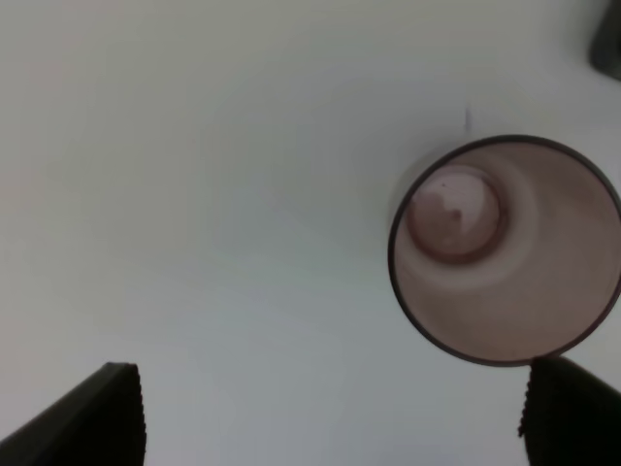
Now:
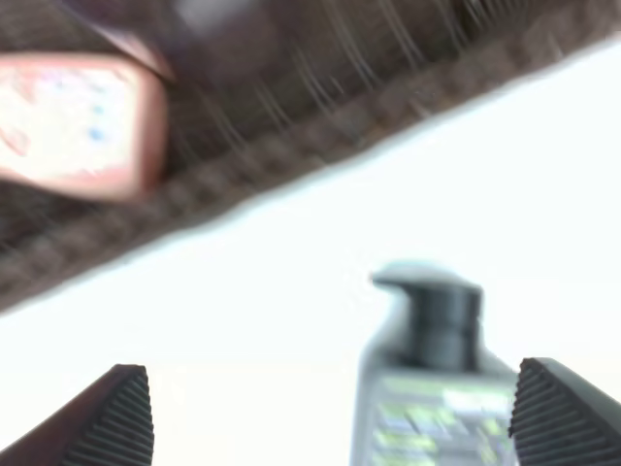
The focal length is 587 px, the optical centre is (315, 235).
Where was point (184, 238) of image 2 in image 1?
out of view
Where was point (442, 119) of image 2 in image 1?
out of view
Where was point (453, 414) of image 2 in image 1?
out of view
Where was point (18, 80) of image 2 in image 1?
out of view
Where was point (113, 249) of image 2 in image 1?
out of view
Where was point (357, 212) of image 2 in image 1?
out of view
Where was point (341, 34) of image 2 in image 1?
out of view
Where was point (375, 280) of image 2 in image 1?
out of view
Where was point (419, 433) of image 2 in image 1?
out of view
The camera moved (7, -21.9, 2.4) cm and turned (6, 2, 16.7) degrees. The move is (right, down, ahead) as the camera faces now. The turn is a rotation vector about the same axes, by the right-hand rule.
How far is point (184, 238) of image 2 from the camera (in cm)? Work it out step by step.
Same point in image 1: out of view, so can't triangulate
Depth by eye ≈ 23.2 cm
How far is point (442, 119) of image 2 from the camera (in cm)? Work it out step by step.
Same point in image 1: out of view, so can't triangulate
Depth by eye ≈ 22.9 cm
